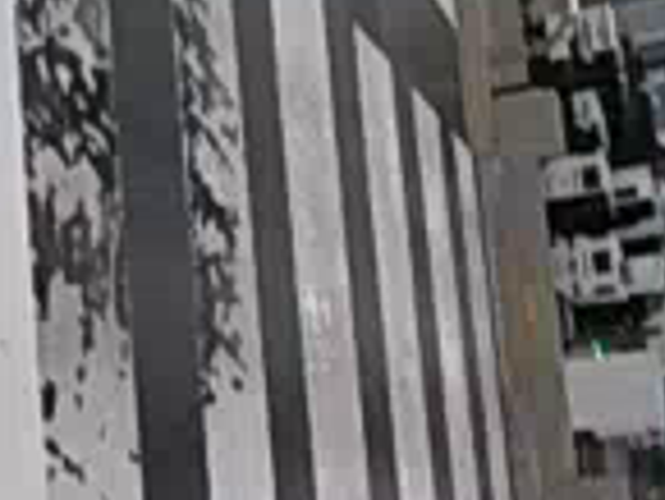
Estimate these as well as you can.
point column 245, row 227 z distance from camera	114.5 in
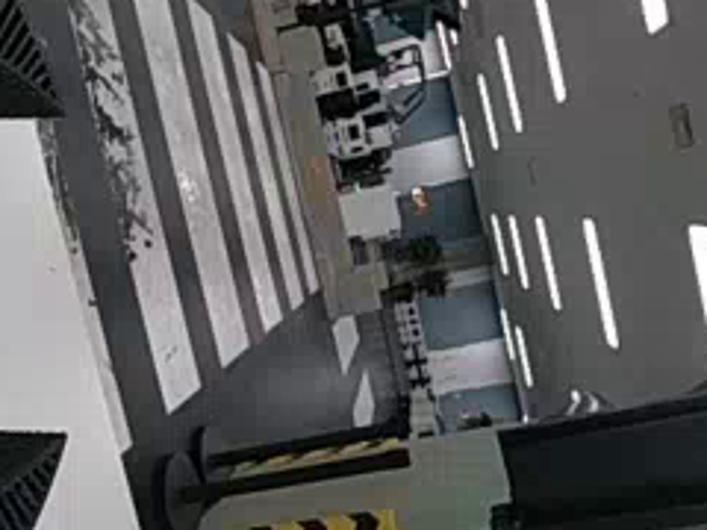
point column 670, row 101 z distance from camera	157.0 in
